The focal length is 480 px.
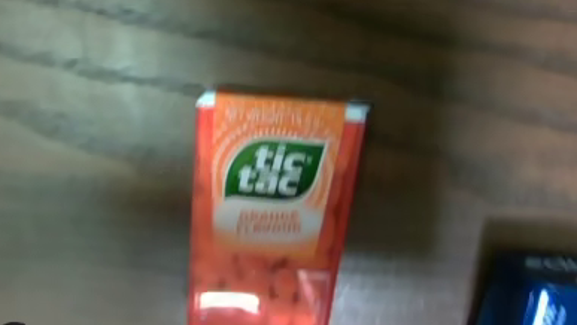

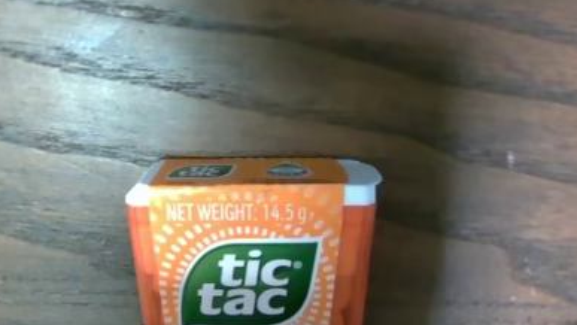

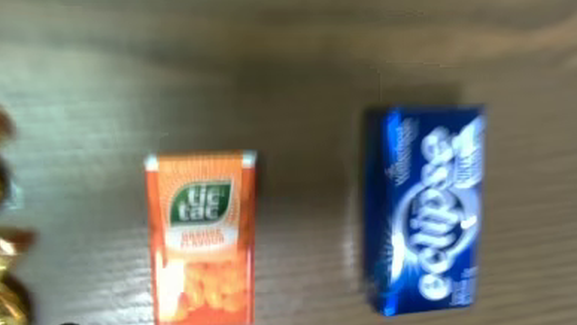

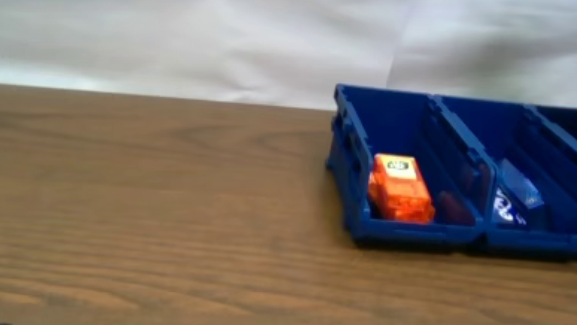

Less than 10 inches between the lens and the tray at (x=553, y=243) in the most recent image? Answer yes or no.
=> no
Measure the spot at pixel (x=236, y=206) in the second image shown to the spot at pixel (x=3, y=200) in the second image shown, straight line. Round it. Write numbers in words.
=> two inches
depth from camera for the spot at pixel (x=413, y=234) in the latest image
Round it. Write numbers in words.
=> fifteen inches
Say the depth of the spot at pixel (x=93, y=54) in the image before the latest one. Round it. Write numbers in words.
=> six inches
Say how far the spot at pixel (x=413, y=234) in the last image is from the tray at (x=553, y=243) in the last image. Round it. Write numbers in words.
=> five inches
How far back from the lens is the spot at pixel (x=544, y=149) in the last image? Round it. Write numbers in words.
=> nineteen inches
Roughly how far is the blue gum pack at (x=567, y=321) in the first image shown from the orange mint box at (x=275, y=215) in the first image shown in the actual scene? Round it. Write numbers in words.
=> three inches
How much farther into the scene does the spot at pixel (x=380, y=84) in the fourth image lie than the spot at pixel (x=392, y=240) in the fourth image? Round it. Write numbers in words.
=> nine inches
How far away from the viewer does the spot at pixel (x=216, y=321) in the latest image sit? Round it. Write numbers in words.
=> twelve inches
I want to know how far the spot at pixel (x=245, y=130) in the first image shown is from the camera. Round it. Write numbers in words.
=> four inches
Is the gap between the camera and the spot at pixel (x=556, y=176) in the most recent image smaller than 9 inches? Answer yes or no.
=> no
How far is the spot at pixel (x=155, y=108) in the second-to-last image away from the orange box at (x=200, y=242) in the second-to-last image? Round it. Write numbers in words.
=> two inches
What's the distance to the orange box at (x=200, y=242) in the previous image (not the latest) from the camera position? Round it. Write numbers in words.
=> six inches
